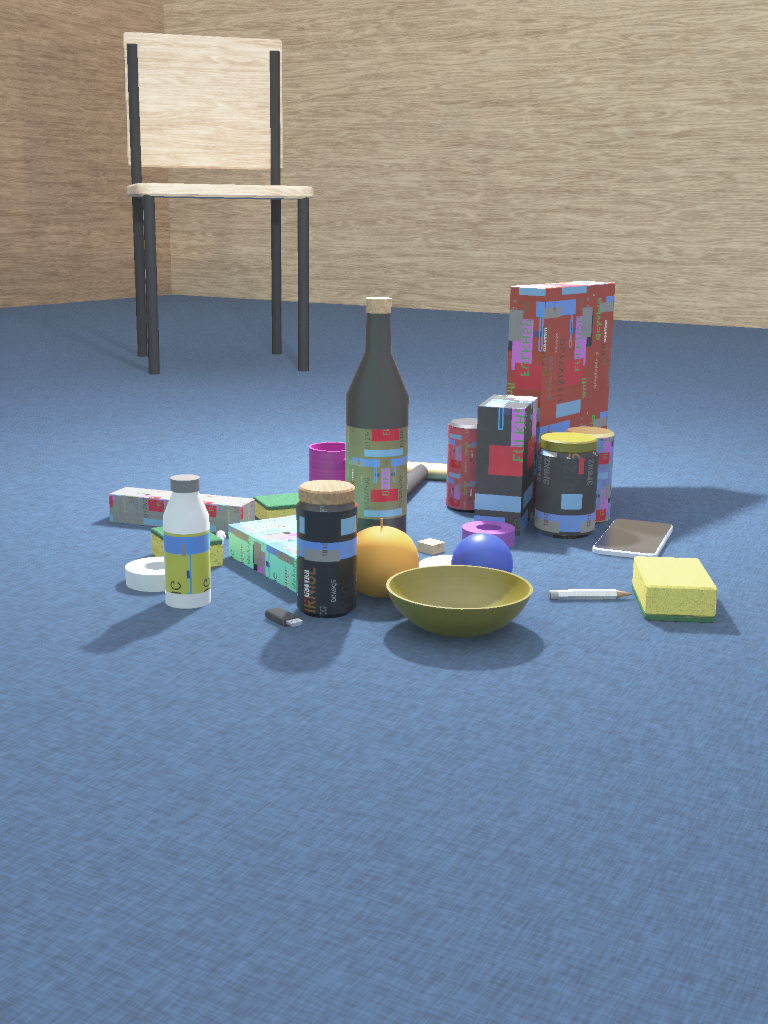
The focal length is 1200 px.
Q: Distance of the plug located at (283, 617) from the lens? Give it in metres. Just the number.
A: 1.19
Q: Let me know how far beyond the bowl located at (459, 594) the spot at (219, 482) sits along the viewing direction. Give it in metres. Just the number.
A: 0.57
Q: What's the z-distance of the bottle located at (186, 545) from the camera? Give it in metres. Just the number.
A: 1.23
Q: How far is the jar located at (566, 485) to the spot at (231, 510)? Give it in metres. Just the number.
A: 0.42
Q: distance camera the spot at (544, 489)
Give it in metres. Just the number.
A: 1.52
